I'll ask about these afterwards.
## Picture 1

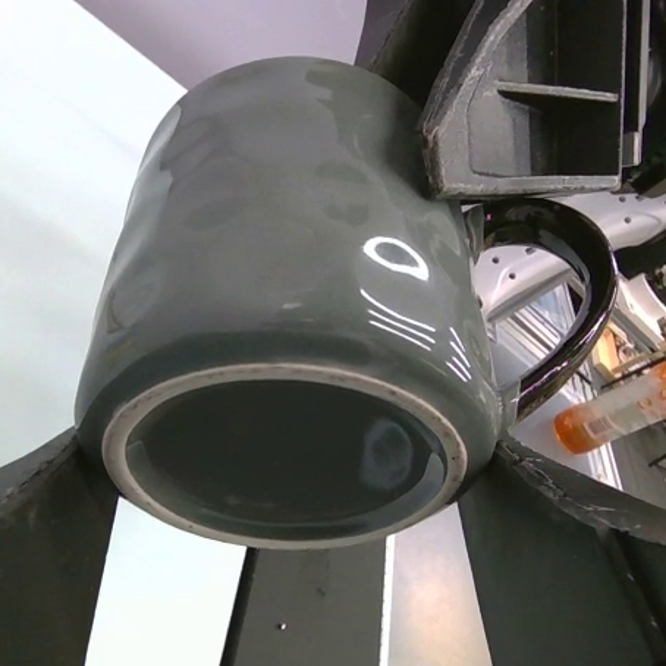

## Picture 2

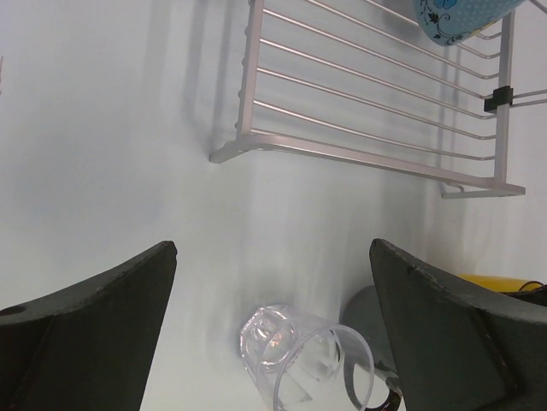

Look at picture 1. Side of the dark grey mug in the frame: left.
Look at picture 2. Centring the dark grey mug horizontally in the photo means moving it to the left.
